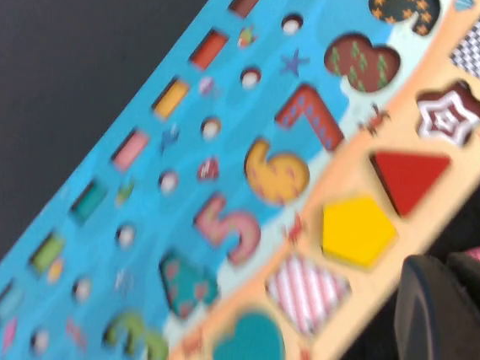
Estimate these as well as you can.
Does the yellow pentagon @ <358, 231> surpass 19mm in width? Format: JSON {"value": true}
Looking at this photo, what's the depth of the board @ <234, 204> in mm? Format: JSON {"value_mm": 273}
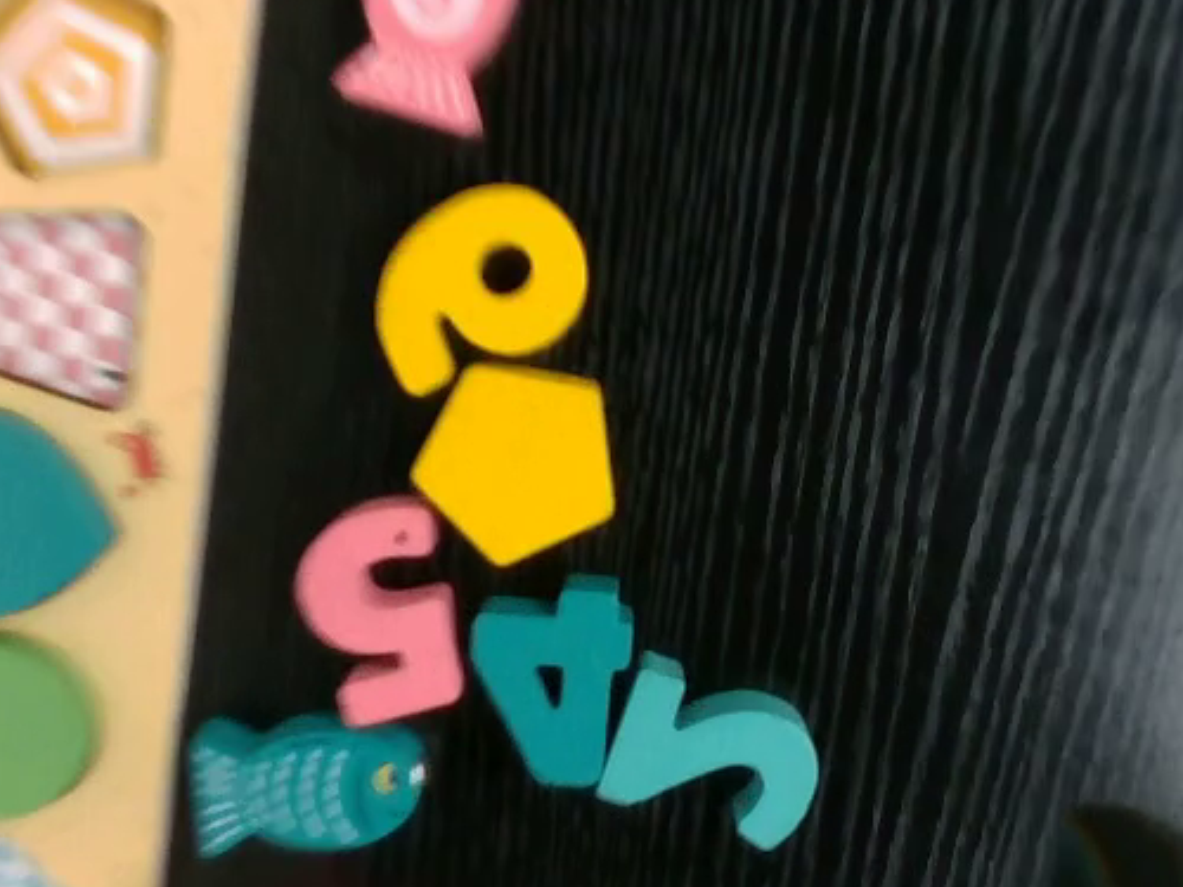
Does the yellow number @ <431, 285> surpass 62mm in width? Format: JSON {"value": false}
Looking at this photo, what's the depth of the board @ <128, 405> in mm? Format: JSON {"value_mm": 247}
